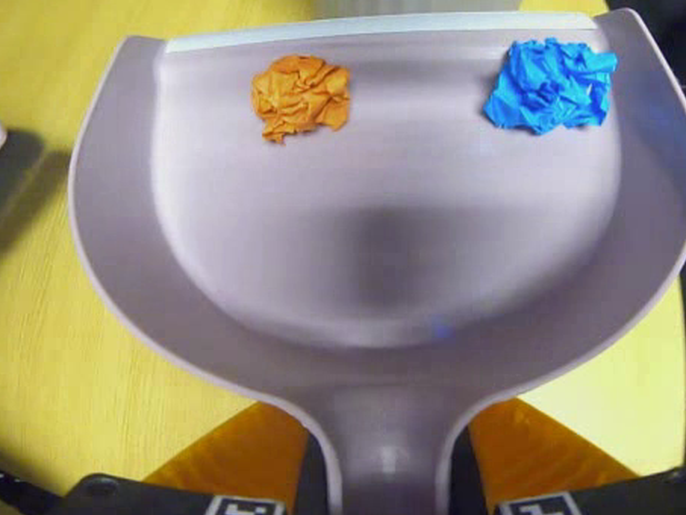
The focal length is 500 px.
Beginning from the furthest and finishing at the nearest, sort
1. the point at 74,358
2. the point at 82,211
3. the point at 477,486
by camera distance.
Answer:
the point at 74,358 → the point at 82,211 → the point at 477,486

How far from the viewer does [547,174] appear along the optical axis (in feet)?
0.549

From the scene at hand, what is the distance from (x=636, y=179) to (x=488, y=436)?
4.61 inches

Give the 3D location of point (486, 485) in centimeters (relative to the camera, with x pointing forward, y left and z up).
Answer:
(9.2, -2.9, -5.8)

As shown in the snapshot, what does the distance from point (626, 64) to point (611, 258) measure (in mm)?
89

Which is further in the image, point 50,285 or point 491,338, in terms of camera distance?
point 50,285

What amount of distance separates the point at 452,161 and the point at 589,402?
18.9 cm

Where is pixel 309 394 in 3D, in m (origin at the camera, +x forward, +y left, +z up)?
(0.133, 0.010, -0.045)

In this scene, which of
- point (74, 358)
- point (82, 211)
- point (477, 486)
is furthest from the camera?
point (74, 358)

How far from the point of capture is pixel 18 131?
32.8 cm

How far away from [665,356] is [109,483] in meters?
0.295

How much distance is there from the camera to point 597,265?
152 mm

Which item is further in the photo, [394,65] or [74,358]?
[74,358]

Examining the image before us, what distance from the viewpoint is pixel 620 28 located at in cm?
15.1

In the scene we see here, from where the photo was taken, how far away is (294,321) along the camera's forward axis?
0.170 meters

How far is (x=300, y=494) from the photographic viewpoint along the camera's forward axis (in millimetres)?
94

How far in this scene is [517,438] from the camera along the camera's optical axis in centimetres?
10.8

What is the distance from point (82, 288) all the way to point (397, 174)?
0.233 meters

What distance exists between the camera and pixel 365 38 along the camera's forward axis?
167mm

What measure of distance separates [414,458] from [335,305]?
0.075 metres

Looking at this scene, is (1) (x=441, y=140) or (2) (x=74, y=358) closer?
(1) (x=441, y=140)

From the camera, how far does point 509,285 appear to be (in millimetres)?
164

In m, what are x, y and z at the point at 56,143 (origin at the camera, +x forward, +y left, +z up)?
(0.322, 0.228, 0.089)
